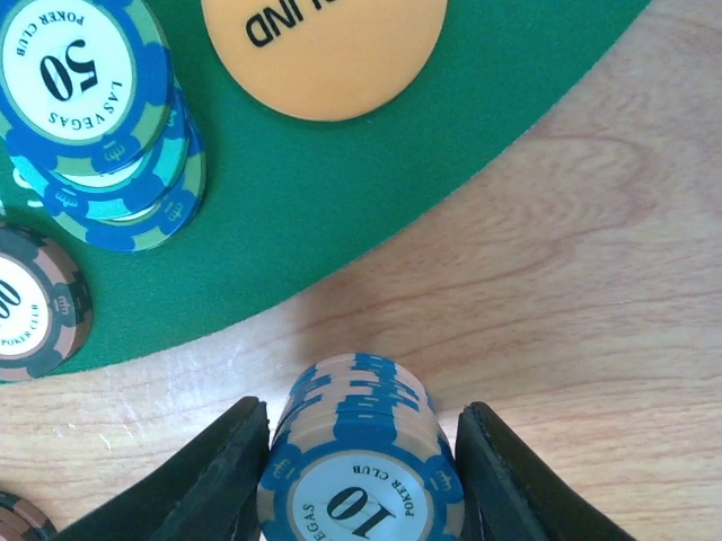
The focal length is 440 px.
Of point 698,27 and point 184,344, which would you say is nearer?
point 698,27

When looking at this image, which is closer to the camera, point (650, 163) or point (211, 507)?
point (211, 507)

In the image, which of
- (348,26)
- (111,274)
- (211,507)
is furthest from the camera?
(111,274)

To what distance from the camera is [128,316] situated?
0.111 meters

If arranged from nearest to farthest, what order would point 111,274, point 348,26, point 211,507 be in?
point 211,507 < point 348,26 < point 111,274

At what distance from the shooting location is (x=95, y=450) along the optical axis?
125 millimetres

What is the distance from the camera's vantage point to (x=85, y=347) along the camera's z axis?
0.114 meters

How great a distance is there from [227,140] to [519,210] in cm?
6.8

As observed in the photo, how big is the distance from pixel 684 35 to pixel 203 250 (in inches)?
4.47

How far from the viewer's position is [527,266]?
0.104 metres

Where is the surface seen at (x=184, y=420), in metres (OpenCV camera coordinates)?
(-0.049, 0.042, 0.121)

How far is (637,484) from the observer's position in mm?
117

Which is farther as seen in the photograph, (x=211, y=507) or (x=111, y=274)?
(x=111, y=274)

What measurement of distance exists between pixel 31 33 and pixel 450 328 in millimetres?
107

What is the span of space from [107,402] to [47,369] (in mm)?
19

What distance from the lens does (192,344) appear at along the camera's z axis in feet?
0.376

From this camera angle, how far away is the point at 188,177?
0.094 meters

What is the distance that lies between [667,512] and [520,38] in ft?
0.415

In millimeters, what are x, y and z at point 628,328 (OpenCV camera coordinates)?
(65, 14, 106)

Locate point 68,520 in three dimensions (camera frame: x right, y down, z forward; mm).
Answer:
(-89, 76, 132)

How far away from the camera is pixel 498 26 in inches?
3.52

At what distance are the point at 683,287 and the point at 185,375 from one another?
12.5 cm

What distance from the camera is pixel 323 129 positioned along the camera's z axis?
0.097 metres
